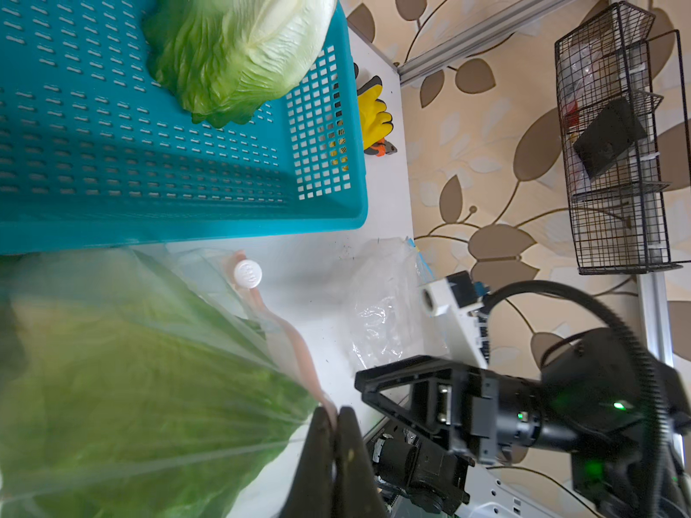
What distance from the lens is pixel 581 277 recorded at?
59.5 centimetres

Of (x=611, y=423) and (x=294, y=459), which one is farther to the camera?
(x=294, y=459)

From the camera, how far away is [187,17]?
22.8 centimetres

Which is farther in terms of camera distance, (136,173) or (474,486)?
(474,486)

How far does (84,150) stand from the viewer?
0.221 meters

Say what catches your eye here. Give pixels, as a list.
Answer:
- clear zipper bag [172,314]

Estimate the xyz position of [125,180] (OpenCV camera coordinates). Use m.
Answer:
(-0.191, -0.063, 0.242)

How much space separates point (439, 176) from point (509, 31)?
0.309m

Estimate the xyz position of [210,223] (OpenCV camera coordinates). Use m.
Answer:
(-0.095, -0.023, 0.199)

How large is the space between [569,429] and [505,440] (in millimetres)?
57

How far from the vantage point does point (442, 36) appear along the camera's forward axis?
664 millimetres

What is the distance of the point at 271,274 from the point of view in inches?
14.23

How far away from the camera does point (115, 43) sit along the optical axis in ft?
0.790

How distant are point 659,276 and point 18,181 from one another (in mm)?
836

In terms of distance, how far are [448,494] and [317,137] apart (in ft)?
1.602

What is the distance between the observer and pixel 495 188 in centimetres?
67.8

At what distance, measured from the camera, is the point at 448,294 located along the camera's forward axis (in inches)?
10.31

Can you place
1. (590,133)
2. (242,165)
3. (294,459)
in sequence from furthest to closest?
(590,133) → (294,459) → (242,165)
